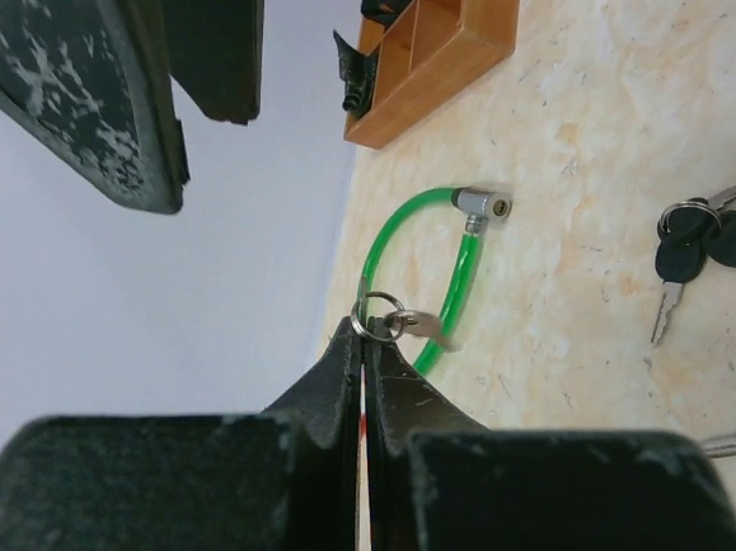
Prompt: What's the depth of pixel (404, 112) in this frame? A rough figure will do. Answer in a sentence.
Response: The distance from the camera to pixel (404, 112) is 51 cm.

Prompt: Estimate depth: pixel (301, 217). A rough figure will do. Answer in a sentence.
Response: In camera coordinates, pixel (301, 217) has a depth of 69 cm.

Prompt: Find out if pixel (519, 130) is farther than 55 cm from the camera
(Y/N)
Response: N

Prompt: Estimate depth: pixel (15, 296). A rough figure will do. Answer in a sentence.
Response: Pixel (15, 296) is at a depth of 58 cm.

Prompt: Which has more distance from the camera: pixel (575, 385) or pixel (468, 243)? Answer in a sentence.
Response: Comparing pixel (575, 385) and pixel (468, 243), the more distant object is pixel (468, 243).

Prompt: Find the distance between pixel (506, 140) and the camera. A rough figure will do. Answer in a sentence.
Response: From the look of it, pixel (506, 140) is 37 cm from the camera.

